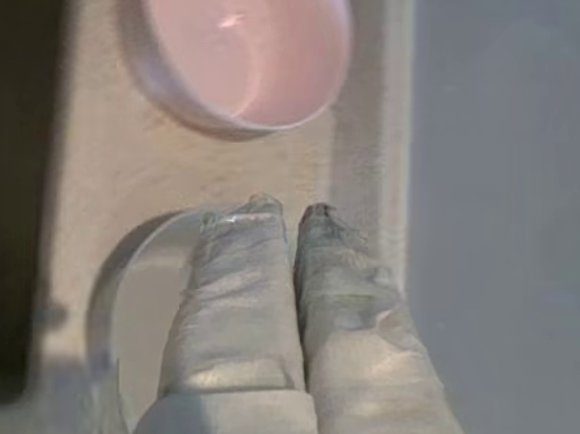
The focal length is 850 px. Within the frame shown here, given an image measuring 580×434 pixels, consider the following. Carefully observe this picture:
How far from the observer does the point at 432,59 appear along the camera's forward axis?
48.9 centimetres

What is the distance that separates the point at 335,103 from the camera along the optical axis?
48.3 cm

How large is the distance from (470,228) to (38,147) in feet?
0.75

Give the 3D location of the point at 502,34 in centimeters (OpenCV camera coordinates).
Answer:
(11.3, -9.8, 47.9)

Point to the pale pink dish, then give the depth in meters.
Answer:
[244, 4], 0.454 meters

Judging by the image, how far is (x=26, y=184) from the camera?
1.335 ft

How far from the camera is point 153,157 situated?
42.5cm

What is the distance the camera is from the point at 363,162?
0.48m

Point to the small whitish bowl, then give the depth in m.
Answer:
(140,318), 0.395 m

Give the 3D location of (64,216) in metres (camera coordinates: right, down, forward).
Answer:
(-0.107, 0.000, 0.389)

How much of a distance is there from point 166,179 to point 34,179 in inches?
2.62

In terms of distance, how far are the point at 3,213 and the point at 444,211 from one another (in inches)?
9.27

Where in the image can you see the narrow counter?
(97, 148)

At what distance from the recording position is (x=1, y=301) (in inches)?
15.82

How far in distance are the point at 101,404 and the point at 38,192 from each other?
0.345 feet

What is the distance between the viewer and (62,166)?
0.39 meters

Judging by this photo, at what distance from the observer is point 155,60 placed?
39.7 cm
